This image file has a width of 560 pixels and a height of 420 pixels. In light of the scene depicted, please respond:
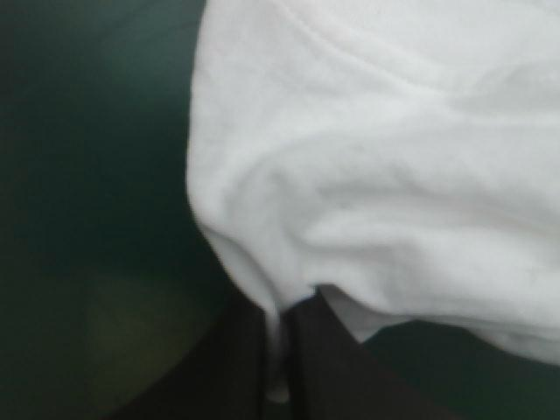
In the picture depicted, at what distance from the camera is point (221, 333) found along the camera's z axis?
8.4cm

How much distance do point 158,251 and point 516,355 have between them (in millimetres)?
108

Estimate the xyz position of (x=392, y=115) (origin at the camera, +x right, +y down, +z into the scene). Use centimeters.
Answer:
(3.1, -2.0, 11.7)

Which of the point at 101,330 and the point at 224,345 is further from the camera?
the point at 101,330

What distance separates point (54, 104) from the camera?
10.7 centimetres

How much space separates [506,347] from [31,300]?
0.433 feet

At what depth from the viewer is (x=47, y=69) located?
0.348ft

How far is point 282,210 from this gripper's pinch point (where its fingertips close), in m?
0.028

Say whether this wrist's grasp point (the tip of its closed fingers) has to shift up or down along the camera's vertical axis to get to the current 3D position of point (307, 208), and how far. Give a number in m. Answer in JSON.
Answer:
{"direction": "up", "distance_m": 0.026}

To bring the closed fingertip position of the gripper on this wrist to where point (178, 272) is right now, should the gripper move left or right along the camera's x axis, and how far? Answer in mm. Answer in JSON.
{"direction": "left", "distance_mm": 28}

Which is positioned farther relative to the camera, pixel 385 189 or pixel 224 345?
pixel 385 189

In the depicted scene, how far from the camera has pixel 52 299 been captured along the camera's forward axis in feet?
0.378

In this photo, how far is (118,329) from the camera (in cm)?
11.8

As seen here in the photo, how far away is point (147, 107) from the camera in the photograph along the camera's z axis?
0.109 metres

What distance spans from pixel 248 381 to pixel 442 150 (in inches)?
3.03

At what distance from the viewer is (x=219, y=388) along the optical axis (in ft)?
0.217

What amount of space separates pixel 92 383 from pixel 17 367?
20 mm

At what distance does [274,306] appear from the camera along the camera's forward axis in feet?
0.332

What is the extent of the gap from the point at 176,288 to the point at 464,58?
10.0 cm

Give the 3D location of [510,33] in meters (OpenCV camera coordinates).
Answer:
(0.063, -0.042, 0.117)

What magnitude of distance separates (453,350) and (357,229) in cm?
5.1

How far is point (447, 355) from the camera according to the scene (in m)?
0.129

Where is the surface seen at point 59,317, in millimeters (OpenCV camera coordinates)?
(-57, 34, 116)

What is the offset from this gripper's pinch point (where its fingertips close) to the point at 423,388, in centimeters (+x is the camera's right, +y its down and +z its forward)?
(4.2, 2.8, 1.0)

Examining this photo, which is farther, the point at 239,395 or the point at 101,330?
the point at 101,330
